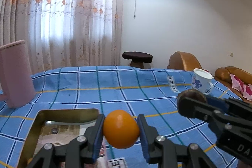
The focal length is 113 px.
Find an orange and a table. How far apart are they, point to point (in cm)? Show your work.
Orange: at (121, 129), depth: about 9.3 cm
Table: at (106, 81), depth: about 42.7 cm
Offset across the image: about 8.6 cm
Depth offset = 42.7 - 9.3 = 33.4 cm
Distance = sqrt(offset across the image^2 + depth offset^2) = sqrt(8.6^2 + 33.4^2) = 34.5 cm
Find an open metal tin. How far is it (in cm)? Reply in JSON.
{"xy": [65, 116], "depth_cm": 23.5}
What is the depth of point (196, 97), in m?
0.115
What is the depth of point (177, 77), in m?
0.480
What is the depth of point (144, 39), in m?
2.360
